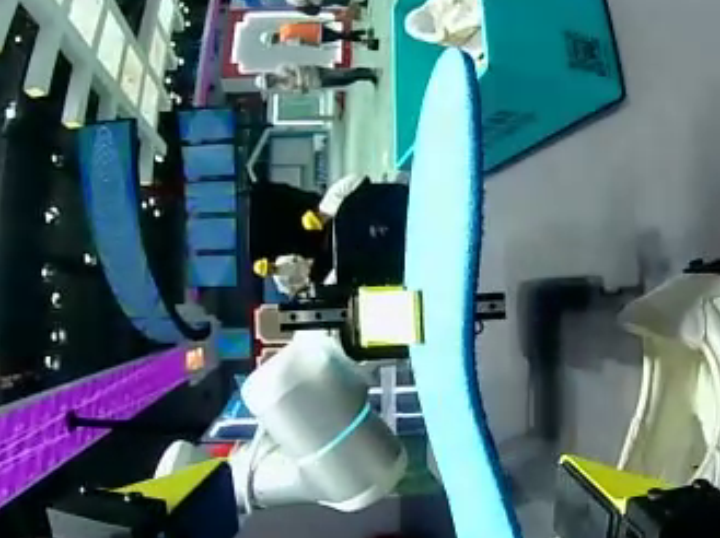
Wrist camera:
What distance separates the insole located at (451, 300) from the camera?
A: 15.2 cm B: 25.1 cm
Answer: A: 15.2 cm
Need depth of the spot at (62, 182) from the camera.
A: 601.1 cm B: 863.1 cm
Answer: A: 601.1 cm
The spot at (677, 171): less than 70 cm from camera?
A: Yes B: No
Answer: A: Yes
